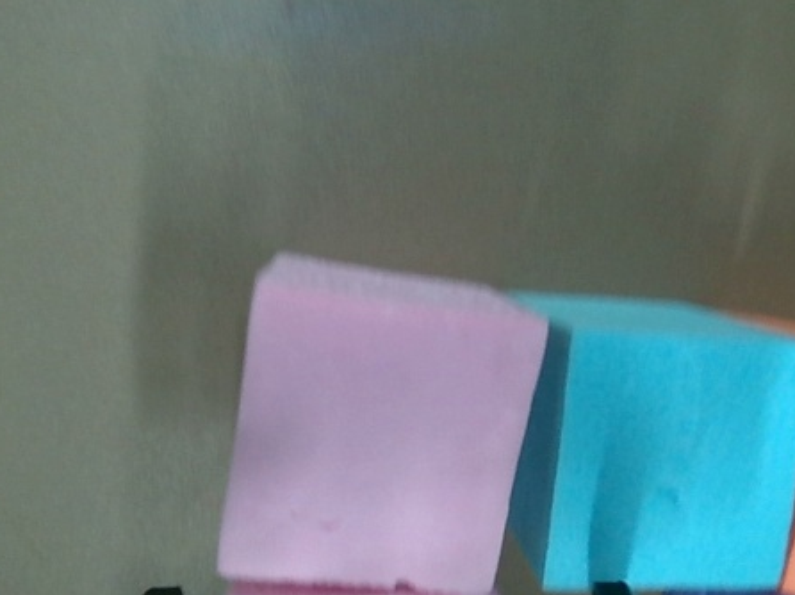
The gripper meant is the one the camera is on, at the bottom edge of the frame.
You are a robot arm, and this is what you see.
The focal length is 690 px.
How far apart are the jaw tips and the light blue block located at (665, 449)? About 0.072 metres.
